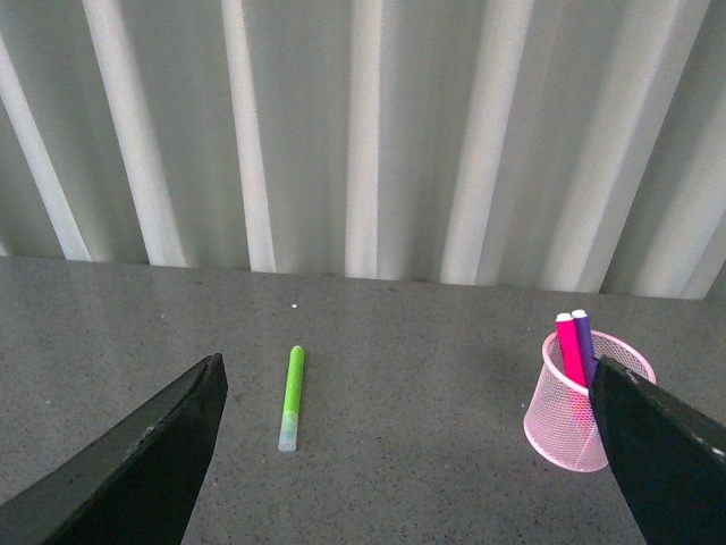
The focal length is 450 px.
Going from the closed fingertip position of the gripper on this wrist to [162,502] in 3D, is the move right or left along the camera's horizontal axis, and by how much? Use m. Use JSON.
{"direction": "left", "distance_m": 0.042}

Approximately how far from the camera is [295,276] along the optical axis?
0.68m

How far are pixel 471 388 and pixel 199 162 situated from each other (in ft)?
1.55

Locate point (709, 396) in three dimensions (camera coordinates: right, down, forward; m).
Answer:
(0.384, 0.130, 0.496)

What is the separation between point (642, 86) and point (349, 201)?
1.233 feet

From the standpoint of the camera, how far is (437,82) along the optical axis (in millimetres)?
556

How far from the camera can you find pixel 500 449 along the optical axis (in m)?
0.42

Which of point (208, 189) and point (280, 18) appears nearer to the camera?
point (280, 18)

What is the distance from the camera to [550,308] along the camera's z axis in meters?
0.64

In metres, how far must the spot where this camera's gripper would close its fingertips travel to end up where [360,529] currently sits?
0.30

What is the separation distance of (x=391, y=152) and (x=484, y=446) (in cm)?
35.9

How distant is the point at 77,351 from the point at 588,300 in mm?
678

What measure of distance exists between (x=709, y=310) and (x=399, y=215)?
47.2 cm

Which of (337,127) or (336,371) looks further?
(337,127)

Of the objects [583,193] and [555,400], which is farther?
[583,193]

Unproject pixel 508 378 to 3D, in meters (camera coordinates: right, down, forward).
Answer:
(0.164, 0.112, 0.508)

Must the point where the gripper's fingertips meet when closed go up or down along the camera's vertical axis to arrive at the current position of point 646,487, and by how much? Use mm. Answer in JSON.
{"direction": "down", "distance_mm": 17}

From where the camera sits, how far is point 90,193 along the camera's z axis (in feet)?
2.15

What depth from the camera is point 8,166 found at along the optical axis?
0.64 m

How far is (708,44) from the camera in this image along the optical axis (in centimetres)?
52.6

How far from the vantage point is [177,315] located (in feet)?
1.93

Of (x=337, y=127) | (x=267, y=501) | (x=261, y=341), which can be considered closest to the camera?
(x=267, y=501)

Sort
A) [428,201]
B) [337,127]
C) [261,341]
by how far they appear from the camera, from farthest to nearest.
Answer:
[428,201] → [337,127] → [261,341]

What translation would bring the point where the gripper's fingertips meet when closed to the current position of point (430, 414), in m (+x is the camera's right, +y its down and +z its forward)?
(0.059, 0.116, 0.354)

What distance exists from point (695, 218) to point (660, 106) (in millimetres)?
172

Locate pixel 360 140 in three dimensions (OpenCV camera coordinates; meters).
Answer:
(-0.003, -0.176, 0.575)

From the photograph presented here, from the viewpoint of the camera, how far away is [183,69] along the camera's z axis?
56.5cm
